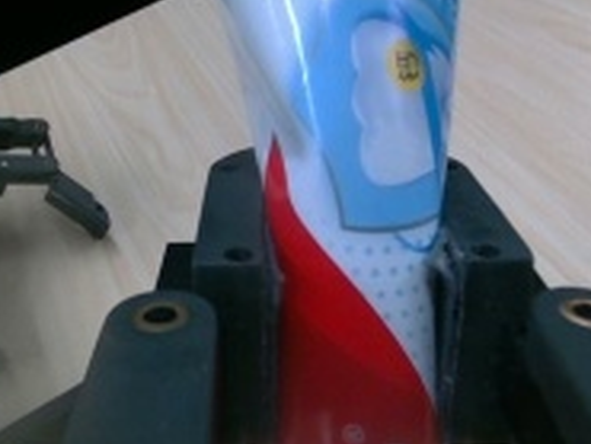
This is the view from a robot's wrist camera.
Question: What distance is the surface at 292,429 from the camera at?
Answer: Roughly 8.4 cm.

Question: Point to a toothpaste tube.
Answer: 346,103

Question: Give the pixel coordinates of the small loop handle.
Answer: I can't spot any small loop handle.

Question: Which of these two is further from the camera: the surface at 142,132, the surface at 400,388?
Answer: The surface at 142,132.

